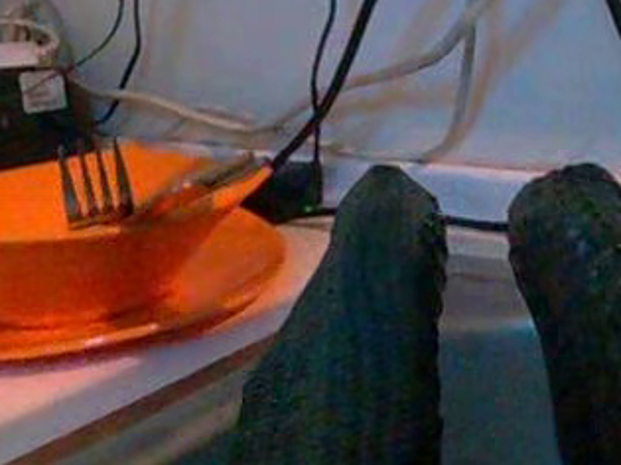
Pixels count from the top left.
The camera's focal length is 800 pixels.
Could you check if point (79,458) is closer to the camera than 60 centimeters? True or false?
true
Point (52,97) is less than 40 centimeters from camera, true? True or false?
false
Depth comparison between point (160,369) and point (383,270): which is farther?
point (160,369)
